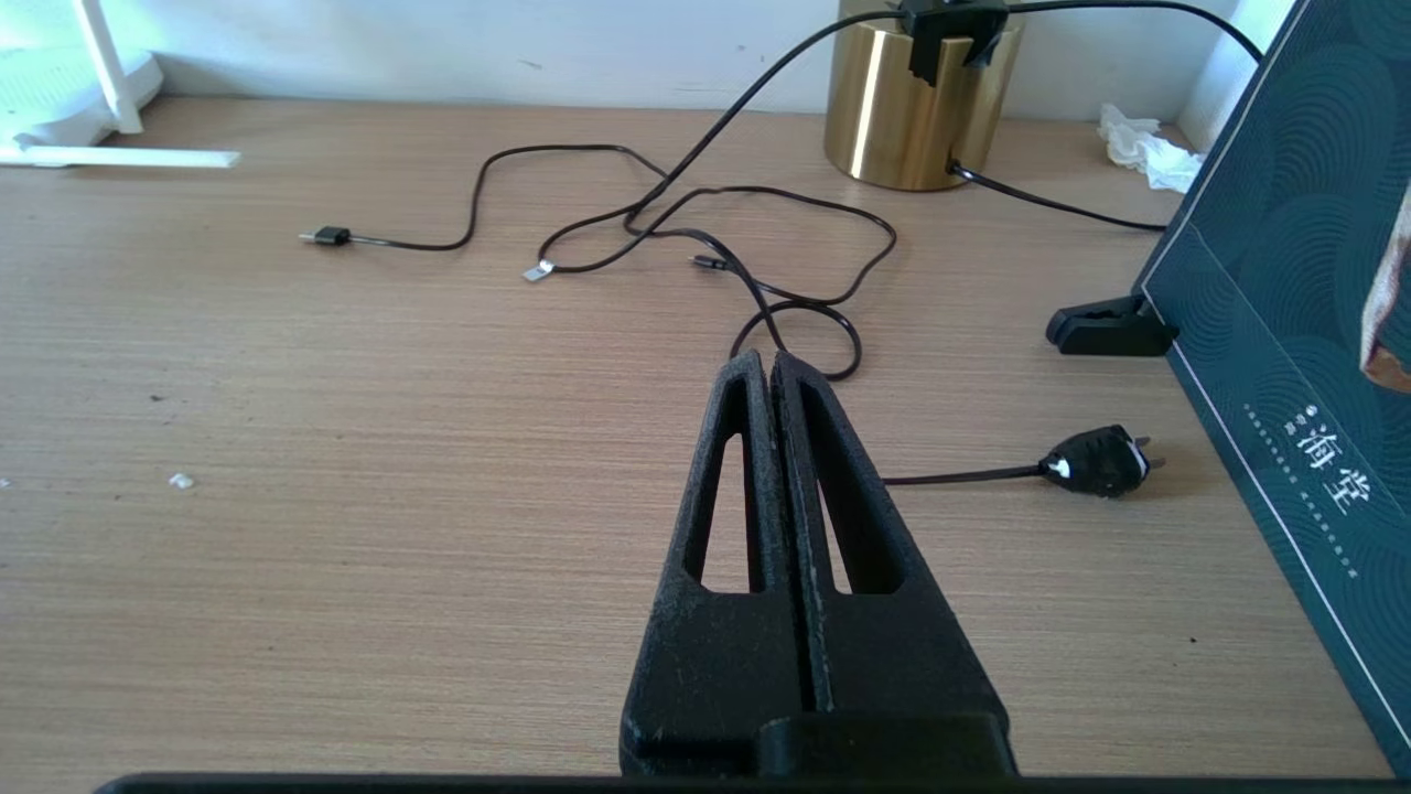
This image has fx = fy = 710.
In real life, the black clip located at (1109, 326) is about 7.2 centimeters long.
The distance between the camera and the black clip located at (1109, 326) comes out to 40.3 centimeters.
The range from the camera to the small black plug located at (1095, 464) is 34.1 centimeters.
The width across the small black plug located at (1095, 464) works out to 3.4 centimeters.
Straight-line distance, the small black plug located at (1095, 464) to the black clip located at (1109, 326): 10.4 centimeters.
